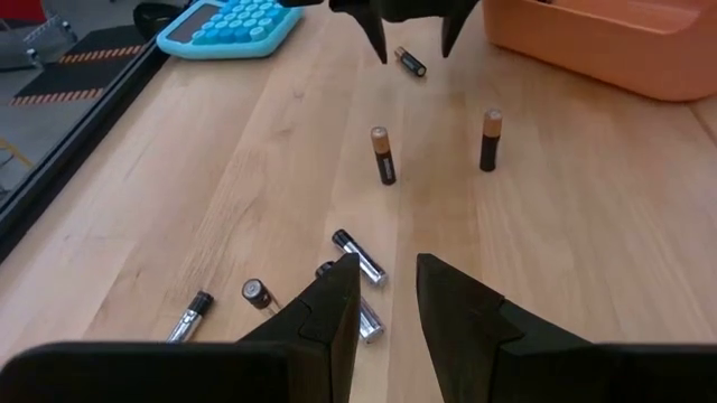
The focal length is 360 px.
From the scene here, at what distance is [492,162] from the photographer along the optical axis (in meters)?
0.230

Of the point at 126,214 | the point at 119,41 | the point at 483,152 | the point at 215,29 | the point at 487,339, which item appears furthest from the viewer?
the point at 119,41

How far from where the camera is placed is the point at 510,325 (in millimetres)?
63

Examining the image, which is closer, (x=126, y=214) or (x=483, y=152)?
(x=483, y=152)

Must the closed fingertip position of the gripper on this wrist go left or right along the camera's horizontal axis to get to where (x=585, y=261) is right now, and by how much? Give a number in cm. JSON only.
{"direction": "right", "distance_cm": 10.6}

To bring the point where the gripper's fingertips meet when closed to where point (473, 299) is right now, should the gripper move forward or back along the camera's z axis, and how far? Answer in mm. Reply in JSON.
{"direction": "back", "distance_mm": 36}

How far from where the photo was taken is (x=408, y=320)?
0.186 metres

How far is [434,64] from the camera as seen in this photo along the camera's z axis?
323 millimetres

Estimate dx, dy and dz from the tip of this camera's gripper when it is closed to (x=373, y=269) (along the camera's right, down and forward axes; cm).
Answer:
(-0.3, 1.6, 9.1)

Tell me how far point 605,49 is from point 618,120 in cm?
4.7

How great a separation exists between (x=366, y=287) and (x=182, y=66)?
0.370m

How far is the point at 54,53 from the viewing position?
2950 mm

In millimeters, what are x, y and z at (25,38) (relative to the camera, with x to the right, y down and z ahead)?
(-2664, -1323, 2855)

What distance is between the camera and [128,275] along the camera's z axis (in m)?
0.241

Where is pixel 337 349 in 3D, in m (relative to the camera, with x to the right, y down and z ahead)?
(-0.004, 0.024, 0.061)

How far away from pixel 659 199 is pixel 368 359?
0.597 feet

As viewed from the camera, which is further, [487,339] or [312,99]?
[312,99]

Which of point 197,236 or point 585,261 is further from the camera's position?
point 197,236

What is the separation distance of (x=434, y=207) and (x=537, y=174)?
2.70 inches

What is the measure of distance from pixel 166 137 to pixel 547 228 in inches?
12.78

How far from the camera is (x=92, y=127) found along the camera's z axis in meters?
0.350

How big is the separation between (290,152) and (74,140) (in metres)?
0.216

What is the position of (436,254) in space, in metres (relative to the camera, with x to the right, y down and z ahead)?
(0.043, 0.028, 0.206)

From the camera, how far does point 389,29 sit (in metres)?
0.379

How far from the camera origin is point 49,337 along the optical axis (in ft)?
0.731

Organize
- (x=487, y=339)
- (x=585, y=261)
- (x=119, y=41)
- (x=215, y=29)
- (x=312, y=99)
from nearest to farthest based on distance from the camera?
(x=487, y=339) < (x=585, y=261) < (x=312, y=99) < (x=215, y=29) < (x=119, y=41)

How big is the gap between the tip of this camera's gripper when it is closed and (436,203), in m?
0.126
